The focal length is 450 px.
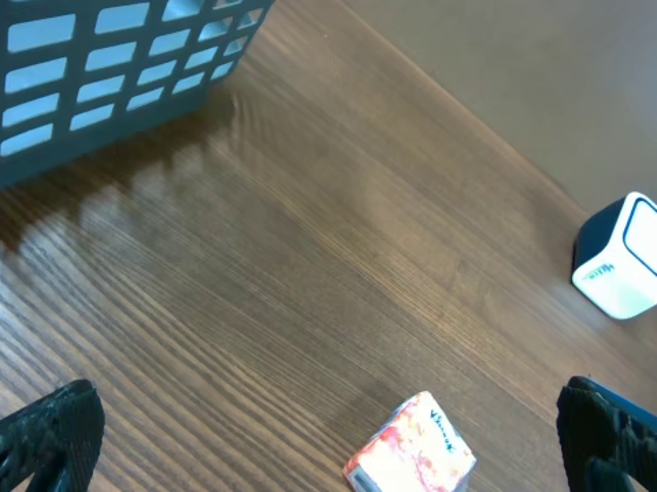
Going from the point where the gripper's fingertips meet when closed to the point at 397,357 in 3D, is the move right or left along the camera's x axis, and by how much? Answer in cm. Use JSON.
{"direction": "right", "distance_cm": 5.1}

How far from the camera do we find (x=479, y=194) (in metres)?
0.51

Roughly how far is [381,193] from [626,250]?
0.28 m

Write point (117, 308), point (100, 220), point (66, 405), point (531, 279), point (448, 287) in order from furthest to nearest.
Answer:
point (531, 279), point (448, 287), point (100, 220), point (117, 308), point (66, 405)

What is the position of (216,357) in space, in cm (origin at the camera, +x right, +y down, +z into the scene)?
(-6.6, 6.6, 26.2)

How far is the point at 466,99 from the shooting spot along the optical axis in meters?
0.61

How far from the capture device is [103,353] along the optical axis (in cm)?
23.4

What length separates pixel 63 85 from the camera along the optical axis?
22.2 cm

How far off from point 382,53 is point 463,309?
360 millimetres

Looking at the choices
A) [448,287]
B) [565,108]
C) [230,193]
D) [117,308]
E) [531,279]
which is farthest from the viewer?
[565,108]

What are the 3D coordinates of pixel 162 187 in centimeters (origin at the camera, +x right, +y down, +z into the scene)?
(-11.4, -4.0, 30.5)

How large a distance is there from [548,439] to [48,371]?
361 millimetres

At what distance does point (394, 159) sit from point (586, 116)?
0.29 metres

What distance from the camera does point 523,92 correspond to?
0.58m

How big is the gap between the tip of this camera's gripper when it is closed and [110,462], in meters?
0.17

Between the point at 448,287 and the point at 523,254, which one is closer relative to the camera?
the point at 448,287

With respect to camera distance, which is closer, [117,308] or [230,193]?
[117,308]

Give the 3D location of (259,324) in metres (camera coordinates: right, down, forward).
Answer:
(-0.044, 0.051, 0.286)

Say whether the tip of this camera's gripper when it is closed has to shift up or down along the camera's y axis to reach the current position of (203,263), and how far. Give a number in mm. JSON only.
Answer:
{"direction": "up", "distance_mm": 23}

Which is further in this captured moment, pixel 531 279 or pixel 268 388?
pixel 531 279

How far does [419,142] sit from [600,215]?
25.0cm

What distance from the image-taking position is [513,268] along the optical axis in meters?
0.47

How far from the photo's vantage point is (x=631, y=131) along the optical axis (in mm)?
553

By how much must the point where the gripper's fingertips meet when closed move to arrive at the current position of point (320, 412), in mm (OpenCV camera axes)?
(-5, 69, 181)

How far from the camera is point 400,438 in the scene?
263 millimetres

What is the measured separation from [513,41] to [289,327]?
47.4 cm

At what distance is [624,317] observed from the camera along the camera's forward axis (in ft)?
1.65
